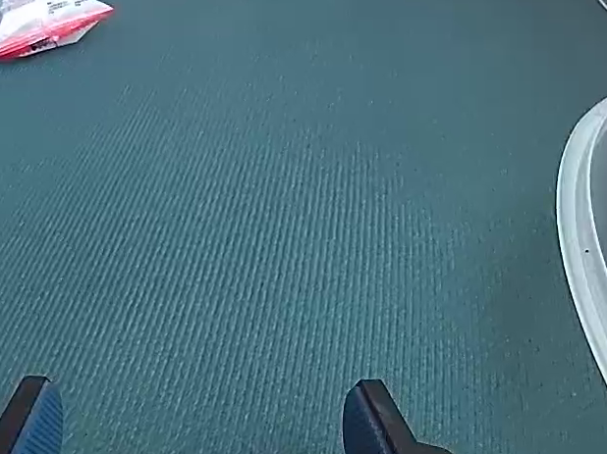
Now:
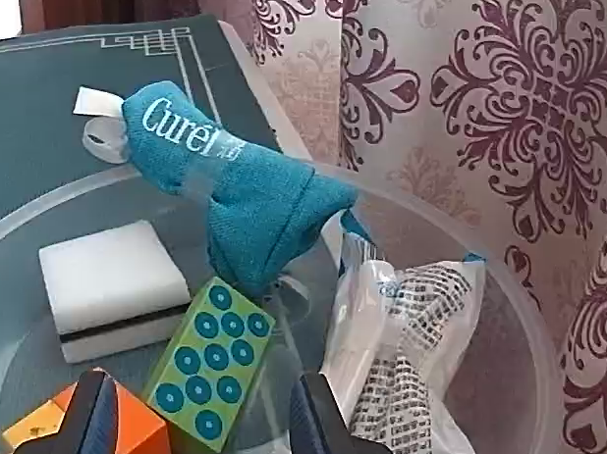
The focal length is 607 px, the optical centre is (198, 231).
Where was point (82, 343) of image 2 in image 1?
out of view
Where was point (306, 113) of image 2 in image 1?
out of view
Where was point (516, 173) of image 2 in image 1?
out of view
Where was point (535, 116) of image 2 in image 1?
out of view
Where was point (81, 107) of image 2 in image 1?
out of view
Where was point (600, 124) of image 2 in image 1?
out of view
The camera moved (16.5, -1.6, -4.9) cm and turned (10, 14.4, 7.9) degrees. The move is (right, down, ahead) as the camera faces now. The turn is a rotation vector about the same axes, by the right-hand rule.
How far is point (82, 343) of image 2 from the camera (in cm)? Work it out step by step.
Match in image 1: out of view, so can't triangulate
Estimated depth ~ 22.4 cm
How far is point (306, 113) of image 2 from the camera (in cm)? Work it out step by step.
Match in image 1: out of view, so can't triangulate
Estimated depth ~ 47.2 cm
